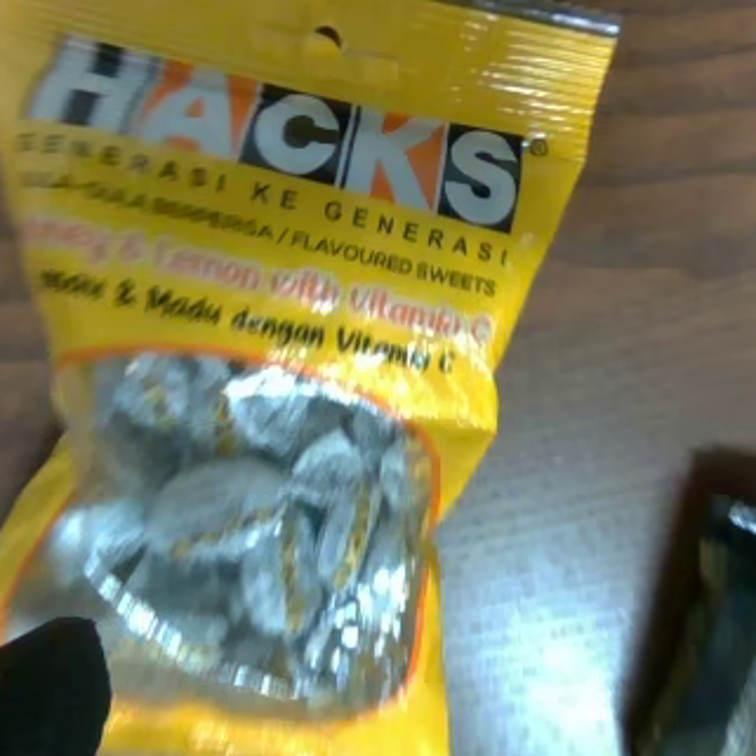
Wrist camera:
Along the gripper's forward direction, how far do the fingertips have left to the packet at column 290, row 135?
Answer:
Approximately 2.8 in
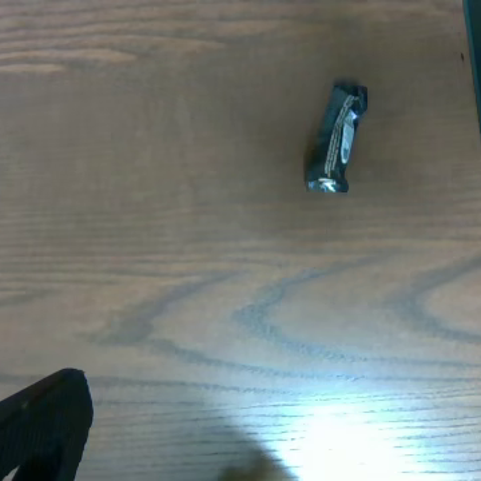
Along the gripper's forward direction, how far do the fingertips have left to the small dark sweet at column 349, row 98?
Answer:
Approximately 9.9 in
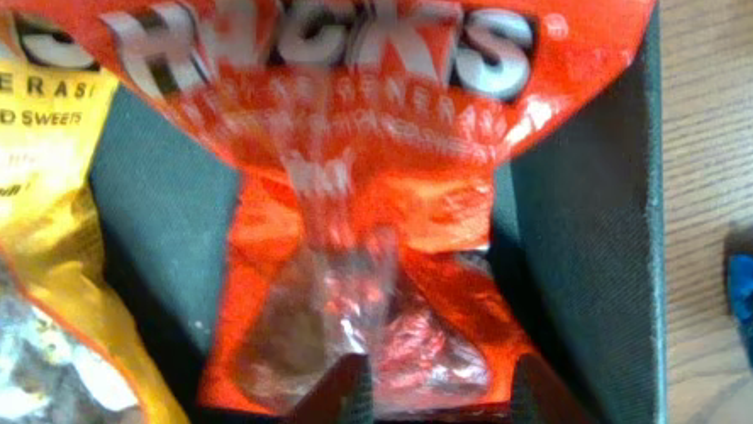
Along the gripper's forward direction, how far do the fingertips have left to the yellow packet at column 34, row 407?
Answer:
Approximately 0.5 in
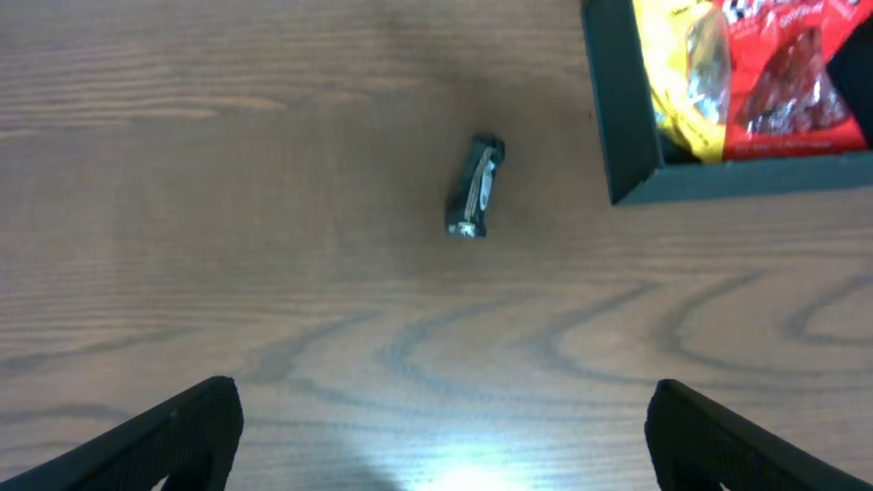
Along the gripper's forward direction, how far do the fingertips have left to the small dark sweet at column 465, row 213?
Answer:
Approximately 9.4 in
